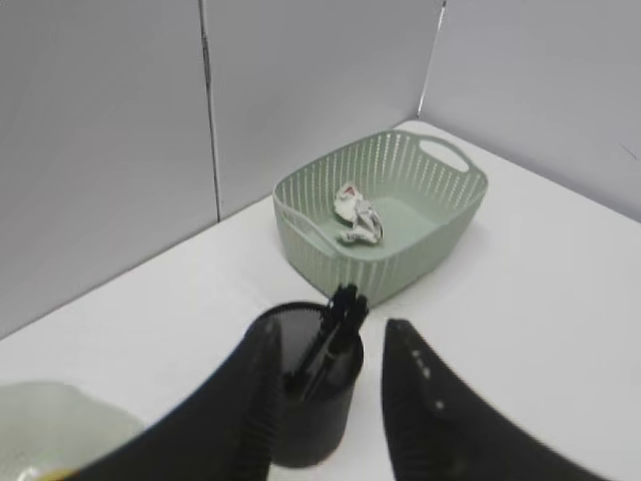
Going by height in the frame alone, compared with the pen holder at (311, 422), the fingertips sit higher.
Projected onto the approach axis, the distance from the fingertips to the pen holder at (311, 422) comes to 14.4 cm.
